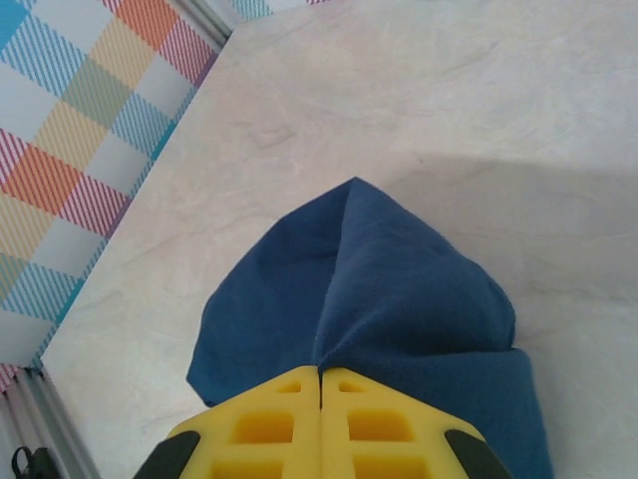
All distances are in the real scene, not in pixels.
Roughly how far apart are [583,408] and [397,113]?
30.5 centimetres

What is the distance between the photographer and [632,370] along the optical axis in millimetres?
222

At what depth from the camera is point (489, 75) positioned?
1.193ft

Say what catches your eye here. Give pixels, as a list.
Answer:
- inside-out t-shirt [378, 298]

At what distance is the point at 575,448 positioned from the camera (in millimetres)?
222

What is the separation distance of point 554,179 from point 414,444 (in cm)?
29.4

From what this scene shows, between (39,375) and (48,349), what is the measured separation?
0.062 meters

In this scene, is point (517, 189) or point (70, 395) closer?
point (517, 189)

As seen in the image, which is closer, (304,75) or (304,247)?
(304,247)

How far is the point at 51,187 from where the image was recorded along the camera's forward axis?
65.0 centimetres

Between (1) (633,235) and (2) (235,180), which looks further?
(2) (235,180)

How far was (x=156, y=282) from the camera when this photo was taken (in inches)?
21.24

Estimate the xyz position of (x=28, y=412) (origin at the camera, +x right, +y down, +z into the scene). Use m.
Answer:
(-0.434, 0.261, 0.589)

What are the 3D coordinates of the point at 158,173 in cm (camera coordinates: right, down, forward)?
(-27.1, -11.7, 67.7)

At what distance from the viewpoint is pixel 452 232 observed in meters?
0.320

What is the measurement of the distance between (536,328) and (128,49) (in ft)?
2.483

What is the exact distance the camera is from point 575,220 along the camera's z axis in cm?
27.1

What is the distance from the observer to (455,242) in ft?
1.037
